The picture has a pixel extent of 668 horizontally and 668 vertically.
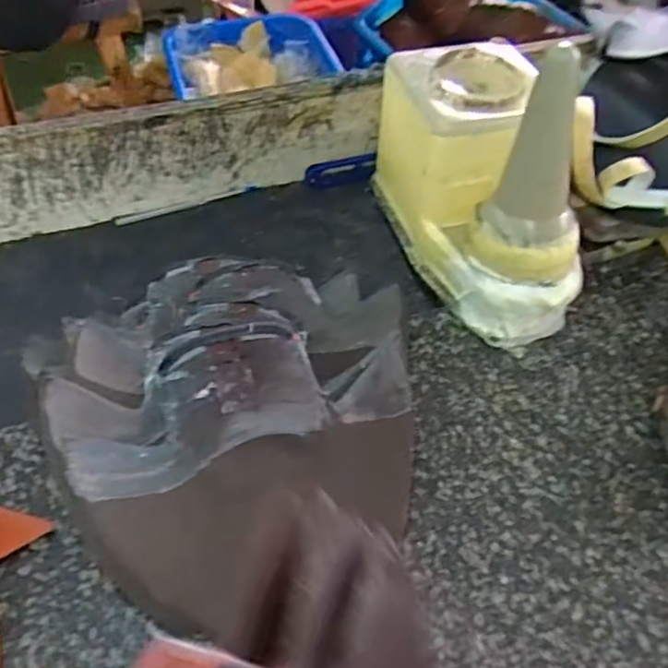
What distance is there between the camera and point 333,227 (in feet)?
1.816

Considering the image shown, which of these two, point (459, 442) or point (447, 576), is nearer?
point (447, 576)

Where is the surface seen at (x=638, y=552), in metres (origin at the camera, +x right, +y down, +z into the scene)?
(0.178, 0.127, 0.385)

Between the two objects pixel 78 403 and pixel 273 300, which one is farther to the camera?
pixel 273 300

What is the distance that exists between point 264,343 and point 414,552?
146 millimetres

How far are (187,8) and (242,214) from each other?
5.691 feet

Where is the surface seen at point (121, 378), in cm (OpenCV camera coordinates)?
(-12.8, 2.7, 39.7)

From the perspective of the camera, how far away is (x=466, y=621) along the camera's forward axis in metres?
0.356

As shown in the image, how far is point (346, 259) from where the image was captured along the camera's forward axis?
0.529m

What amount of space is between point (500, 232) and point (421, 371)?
0.346ft

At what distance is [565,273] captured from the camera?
43.9 centimetres

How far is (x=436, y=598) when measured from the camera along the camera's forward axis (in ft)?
1.186

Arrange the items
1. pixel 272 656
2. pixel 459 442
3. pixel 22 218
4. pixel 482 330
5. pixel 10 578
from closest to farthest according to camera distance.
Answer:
pixel 272 656
pixel 10 578
pixel 459 442
pixel 482 330
pixel 22 218

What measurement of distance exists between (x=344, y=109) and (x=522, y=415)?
0.292 m

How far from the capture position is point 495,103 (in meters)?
0.453

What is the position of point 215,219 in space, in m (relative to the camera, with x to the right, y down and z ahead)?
(-0.100, -0.097, 0.554)

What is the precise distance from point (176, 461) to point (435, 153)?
0.264 m

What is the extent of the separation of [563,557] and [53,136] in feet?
1.448

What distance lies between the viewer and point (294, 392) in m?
0.379

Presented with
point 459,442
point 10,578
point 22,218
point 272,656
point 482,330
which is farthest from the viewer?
point 22,218

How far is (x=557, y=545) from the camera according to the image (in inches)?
15.09

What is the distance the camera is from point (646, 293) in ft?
1.674

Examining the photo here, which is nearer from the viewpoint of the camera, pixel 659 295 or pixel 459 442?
pixel 459 442
